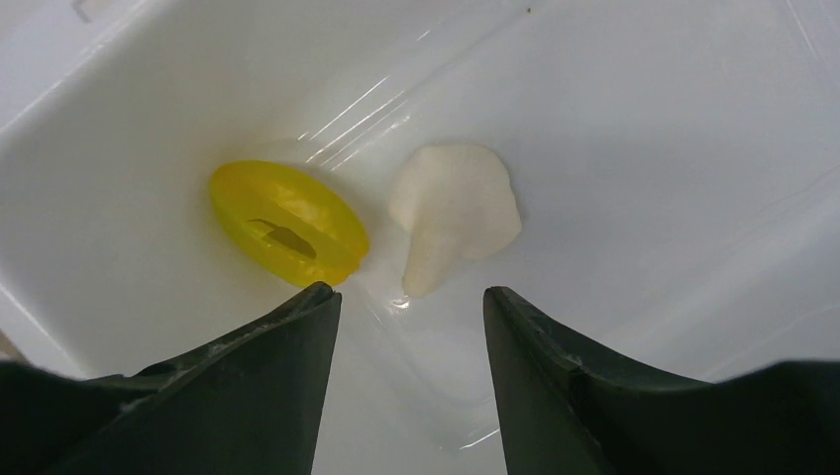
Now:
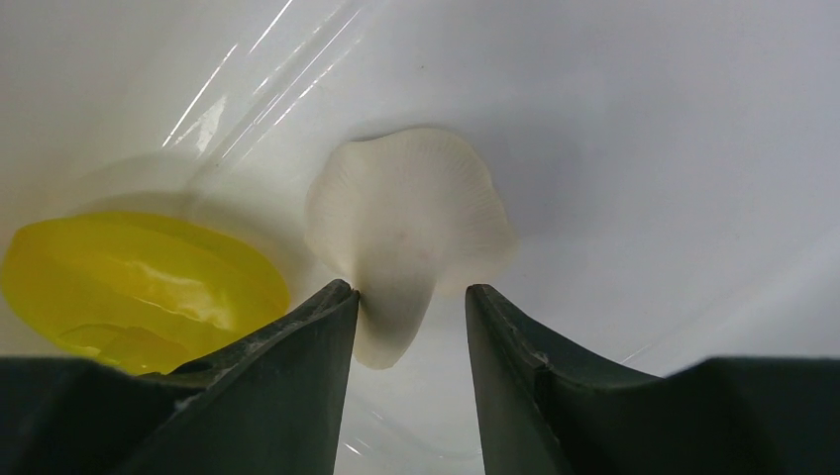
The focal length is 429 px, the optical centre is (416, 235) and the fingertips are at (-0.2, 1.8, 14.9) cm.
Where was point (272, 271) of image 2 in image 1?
[360, 225]
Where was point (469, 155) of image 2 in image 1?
[496, 166]
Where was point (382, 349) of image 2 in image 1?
[425, 279]
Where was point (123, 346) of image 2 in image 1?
[275, 236]
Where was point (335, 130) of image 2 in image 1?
[417, 140]
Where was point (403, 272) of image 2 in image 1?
[443, 238]
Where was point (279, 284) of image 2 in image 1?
[363, 234]
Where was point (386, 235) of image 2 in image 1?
[437, 212]
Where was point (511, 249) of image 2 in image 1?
[517, 230]
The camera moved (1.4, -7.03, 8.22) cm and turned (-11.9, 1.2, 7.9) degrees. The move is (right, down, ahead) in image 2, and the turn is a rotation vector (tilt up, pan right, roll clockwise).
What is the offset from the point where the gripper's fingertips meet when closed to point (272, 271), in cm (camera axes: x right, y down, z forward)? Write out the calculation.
In image 1: (360, 225)
Lens distortion: small
Without the rotation = (360, 225) rotated by (11.9, -1.2, -7.9) degrees = (342, 143)
Shift in y = 143 - 271 = -128 px
Pixels from centre = 143 - 235 = -92 px
Depth = (focal length × move down - pixels from centre × move ahead) / shift = (429 × (-7.03) - (-92) × 8.22) / (-128) = (-3015.87 - (-756.24)) / (-128) = -2259.63 / (-128) = 17.7 cm
Right of the camera = (x - centre x) × depth / focal length = (272 - 416) × 17.7 / 429 = -5.9 cm
Down from the camera = (y - centre y) × depth / focal length = (271 - 235) × 17.7 / 429 = 1.5 cm
Offset = (right, down, depth) - fingertips = (-5.9, 1.5, 17.7) - (-0.2, 1.8, 14.9) = (-5.7, -0.3, 2.8) cm
Would the fingertips close on that exact spot? no
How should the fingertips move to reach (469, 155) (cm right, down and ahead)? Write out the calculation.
In image 1: (496, 166)
Lens distortion: small
Without the rotation = (496, 166) rotated by (11.9, -1.2, -7.9) degrees = (474, 60)
Shift in y = 60 - 155 = -95 px
Pixels from centre = 60 - 235 = -175 px
Depth = (focal length × move down - pixels from centre × move ahead) / shift = (429 × (-7.03) - (-175) × 8.22) / (-95) = (-3015.87 - (-1438.5)) / (-95) = -1577.37 / (-95) = 16.6 cm
Right of the camera = (x - centre x) × depth / focal length = (469 - 416) × 16.6 / 429 = 2.1 cm
Down from the camera = (y - centre y) × depth / focal length = (155 - 235) × 16.6 / 429 = -3.1 cm
Offset = (right, down, depth) - fingertips = (2.1, -3.1, 16.6) - (-0.2, 1.8, 14.9) = (2.3, -4.9, 1.7) cm
Would the fingertips close on that exact spot? no
